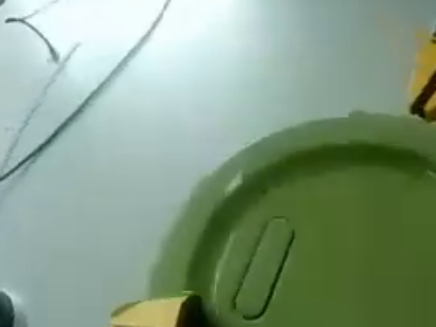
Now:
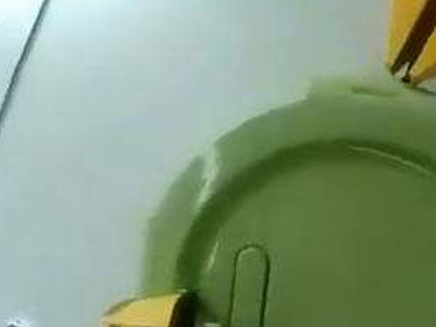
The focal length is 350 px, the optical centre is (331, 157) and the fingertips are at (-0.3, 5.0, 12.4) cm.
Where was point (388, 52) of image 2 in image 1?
[410, 98]
